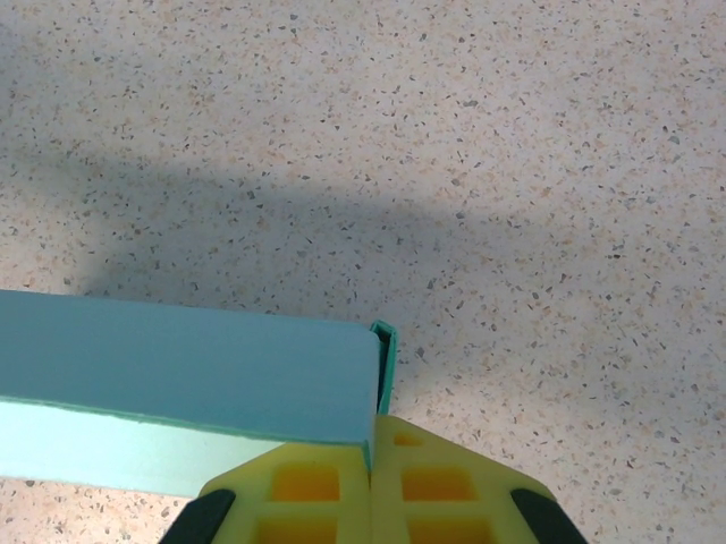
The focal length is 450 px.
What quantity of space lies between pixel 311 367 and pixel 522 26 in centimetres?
23.1

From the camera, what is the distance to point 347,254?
0.692ft

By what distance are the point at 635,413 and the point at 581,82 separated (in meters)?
0.163

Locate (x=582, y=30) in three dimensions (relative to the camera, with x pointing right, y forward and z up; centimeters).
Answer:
(11.6, 23.3, 13.1)

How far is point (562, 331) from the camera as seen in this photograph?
0.654 ft

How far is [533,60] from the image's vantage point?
23.0 cm

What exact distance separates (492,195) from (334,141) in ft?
0.274

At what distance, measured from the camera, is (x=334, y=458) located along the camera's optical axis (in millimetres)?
73

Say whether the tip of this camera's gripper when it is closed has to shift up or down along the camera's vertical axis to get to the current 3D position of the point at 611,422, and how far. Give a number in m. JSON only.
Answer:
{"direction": "down", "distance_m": 0.028}

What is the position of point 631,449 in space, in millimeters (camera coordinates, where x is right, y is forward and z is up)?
(114, 187, -74)

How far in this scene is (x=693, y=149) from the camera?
8.51 inches

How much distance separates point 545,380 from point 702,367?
7.0 centimetres

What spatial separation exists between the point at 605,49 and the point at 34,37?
31.1 cm

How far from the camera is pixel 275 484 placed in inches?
2.67

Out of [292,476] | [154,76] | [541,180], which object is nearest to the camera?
[292,476]

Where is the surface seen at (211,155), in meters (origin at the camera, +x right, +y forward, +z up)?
(-0.078, 0.225, 0.062)

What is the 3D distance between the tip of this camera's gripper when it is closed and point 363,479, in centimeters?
2.8

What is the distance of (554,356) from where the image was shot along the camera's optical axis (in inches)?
7.75

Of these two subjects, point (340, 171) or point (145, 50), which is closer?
point (340, 171)

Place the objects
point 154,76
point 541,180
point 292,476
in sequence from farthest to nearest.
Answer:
point 154,76, point 541,180, point 292,476

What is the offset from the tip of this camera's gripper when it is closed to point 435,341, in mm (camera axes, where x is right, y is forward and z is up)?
(30, 108, 5)

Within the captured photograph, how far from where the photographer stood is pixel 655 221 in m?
0.209

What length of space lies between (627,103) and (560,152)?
0.148ft

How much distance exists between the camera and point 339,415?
79mm

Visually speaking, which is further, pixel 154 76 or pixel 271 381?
pixel 154 76

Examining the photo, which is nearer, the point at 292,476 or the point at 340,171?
the point at 292,476

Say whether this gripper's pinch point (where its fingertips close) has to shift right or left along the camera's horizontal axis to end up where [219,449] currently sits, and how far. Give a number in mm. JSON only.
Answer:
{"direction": "left", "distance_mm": 28}
